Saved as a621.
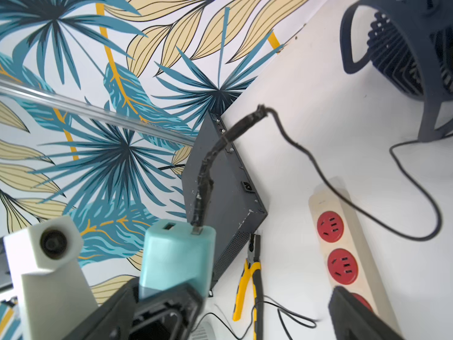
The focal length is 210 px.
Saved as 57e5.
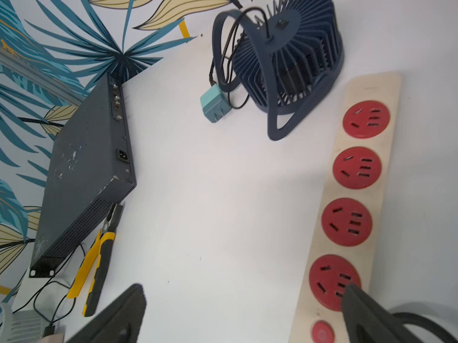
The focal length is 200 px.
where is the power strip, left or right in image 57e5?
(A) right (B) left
A
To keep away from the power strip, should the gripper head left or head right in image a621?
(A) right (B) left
B
